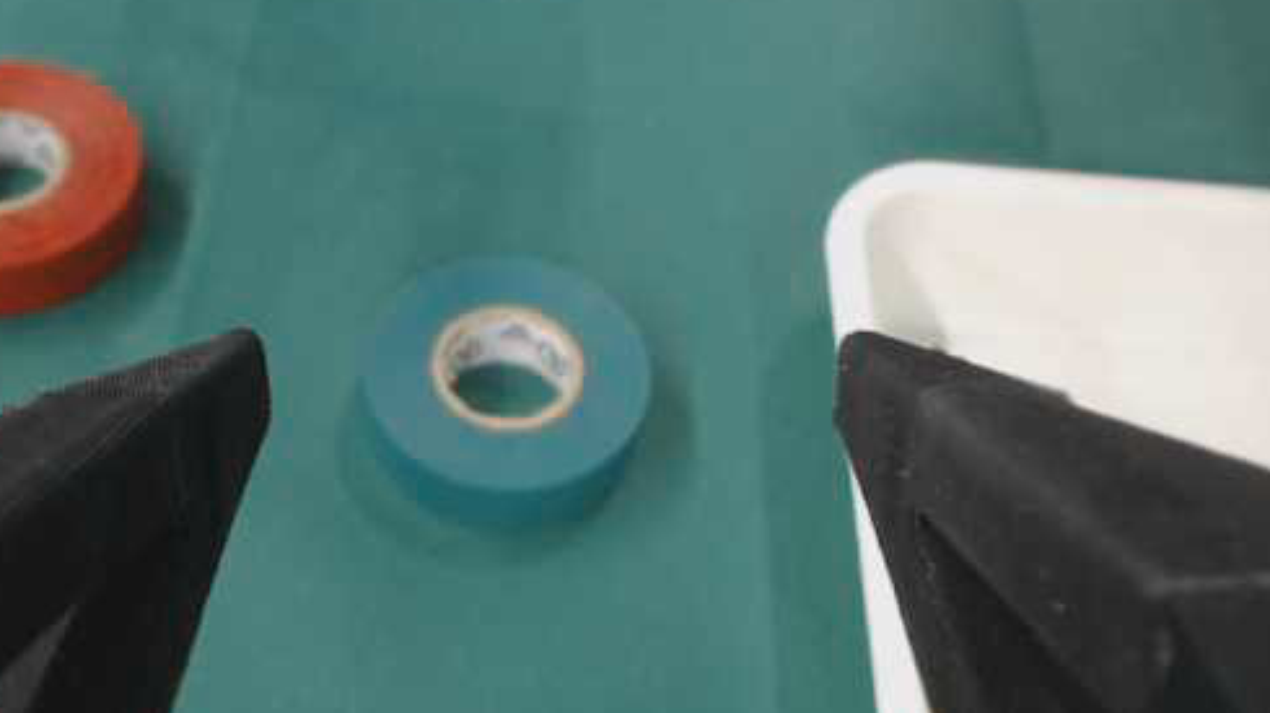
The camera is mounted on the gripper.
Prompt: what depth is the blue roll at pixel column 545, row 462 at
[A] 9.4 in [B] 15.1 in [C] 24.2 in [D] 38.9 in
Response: [B]

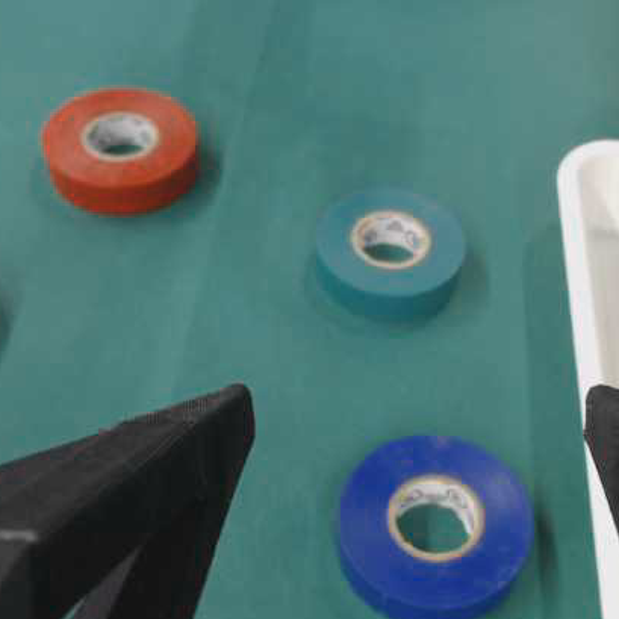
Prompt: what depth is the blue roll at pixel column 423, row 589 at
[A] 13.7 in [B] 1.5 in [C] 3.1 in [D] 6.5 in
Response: [A]

